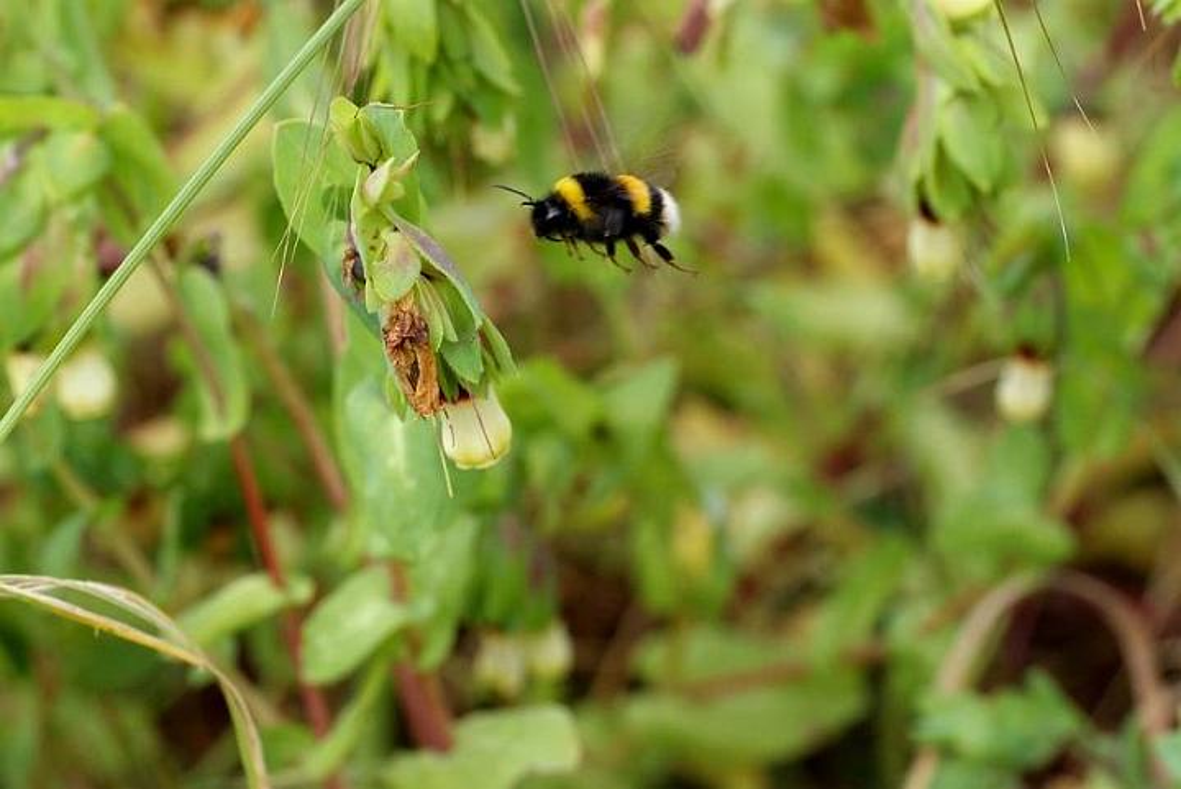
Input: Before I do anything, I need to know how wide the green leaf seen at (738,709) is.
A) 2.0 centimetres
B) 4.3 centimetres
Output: A
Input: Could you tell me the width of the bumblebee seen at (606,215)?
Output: 0.9 centimetres
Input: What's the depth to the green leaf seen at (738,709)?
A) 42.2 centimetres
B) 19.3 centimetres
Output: A
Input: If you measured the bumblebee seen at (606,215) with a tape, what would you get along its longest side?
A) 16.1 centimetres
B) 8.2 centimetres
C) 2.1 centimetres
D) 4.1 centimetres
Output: C
